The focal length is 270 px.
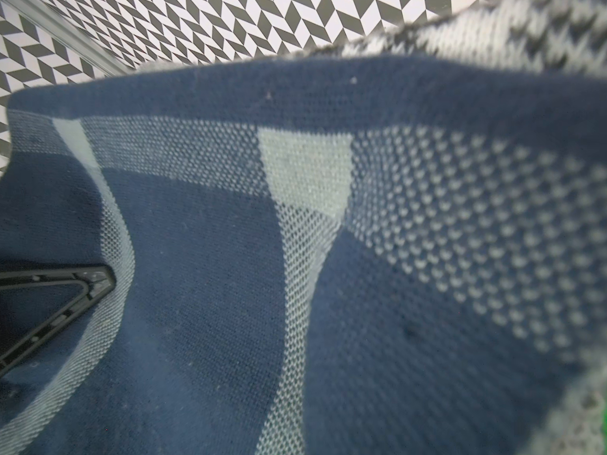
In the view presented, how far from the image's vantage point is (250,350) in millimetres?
95

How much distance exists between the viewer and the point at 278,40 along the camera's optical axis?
1.152ft

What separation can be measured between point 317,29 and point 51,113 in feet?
0.91

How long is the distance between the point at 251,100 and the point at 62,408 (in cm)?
17.5

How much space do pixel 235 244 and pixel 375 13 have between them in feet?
0.96

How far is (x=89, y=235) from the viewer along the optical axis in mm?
171

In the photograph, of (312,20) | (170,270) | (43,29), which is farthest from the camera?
(43,29)

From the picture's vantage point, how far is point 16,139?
14.9 centimetres

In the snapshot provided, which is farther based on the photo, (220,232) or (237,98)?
(220,232)

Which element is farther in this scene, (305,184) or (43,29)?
(43,29)

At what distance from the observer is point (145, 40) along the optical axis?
1.553 ft

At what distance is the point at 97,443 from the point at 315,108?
16.7cm

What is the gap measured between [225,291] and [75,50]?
0.70 meters

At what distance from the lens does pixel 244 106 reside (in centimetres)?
7.5

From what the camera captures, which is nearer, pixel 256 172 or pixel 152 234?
pixel 256 172

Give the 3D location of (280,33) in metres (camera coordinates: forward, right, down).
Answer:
(0.340, -0.027, -0.225)

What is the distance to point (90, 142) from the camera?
0.419ft

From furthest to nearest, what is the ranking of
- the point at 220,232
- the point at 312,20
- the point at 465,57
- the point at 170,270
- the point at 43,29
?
the point at 43,29, the point at 312,20, the point at 170,270, the point at 220,232, the point at 465,57

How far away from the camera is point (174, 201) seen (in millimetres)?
107

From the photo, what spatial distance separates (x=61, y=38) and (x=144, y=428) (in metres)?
0.70

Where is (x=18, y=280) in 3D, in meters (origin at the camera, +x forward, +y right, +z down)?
(0.164, -0.159, 0.028)

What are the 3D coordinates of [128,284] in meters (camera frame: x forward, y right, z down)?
(0.165, -0.102, 0.032)

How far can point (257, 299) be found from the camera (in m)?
0.09
